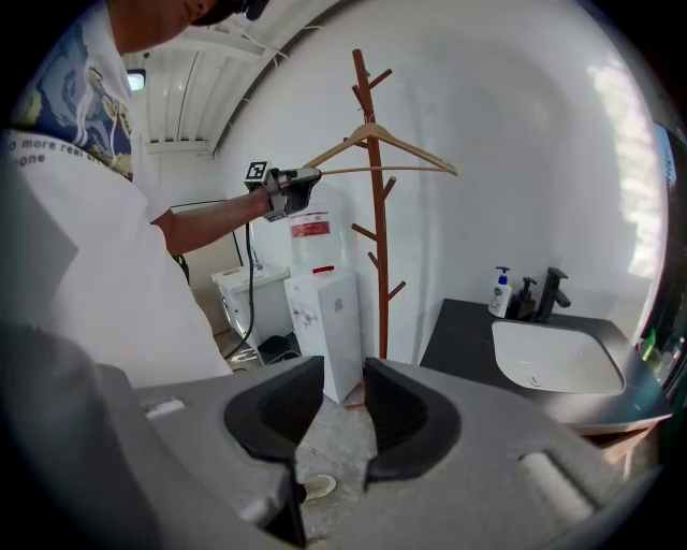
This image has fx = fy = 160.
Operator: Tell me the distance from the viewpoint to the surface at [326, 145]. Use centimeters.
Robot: I'd say 74.8 centimeters.
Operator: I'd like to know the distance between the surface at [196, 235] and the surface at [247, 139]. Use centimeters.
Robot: approx 172.6 centimeters
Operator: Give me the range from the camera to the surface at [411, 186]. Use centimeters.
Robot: It's about 58.4 centimeters away.
